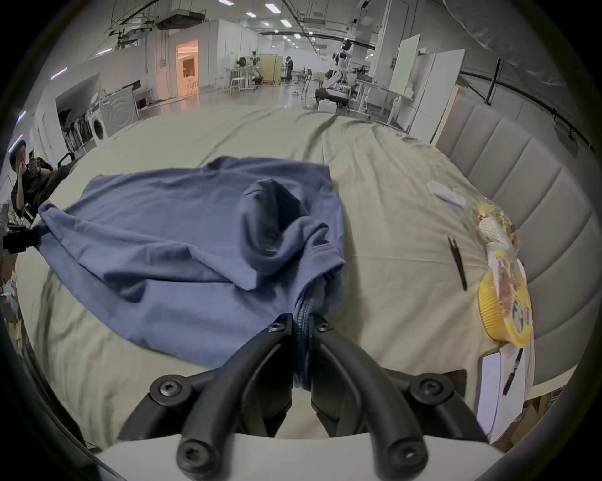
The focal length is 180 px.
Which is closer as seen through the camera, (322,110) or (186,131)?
(186,131)

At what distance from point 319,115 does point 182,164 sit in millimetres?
559

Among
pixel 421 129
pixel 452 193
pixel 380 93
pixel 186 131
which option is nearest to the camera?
pixel 452 193

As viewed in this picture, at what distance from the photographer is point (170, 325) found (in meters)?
0.128

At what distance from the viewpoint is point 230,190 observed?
246 millimetres

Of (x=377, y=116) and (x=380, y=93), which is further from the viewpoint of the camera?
(x=380, y=93)

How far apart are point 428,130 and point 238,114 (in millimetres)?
2548

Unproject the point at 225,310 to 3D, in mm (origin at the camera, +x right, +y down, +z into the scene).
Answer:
(-69, 64, 145)

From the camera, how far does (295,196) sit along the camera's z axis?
0.232 m

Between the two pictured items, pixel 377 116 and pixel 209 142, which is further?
pixel 377 116

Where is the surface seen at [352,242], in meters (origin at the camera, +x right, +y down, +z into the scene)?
(0.068, 0.003, 0.229)

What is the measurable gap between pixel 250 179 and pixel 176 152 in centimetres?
27.4

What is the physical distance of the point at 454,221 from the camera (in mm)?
295

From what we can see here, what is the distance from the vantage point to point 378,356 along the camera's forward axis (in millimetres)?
148

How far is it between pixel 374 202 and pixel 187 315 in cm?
30.9

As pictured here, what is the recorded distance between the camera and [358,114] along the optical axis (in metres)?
2.815

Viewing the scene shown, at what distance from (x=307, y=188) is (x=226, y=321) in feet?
0.666

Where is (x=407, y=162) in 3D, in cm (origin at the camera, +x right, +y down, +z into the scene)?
(30.7, -22.7, 42.4)

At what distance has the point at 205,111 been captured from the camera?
23.39 inches

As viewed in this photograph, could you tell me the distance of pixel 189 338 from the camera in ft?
0.413

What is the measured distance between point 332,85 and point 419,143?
3.452 meters

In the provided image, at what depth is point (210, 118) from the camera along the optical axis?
506 mm

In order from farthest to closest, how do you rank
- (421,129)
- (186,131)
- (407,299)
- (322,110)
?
(322,110) → (421,129) → (186,131) → (407,299)
